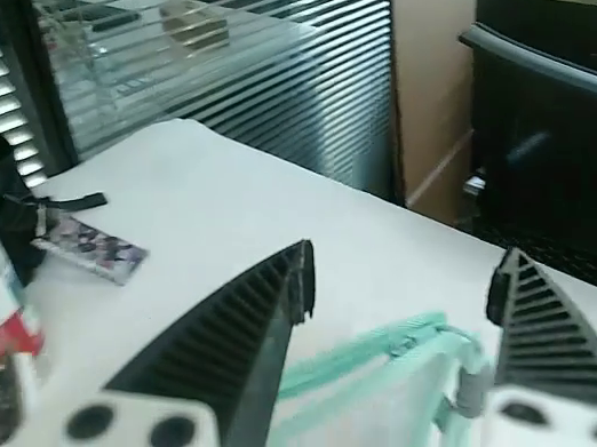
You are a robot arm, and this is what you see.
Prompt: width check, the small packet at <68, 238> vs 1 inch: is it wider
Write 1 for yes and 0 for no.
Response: 1

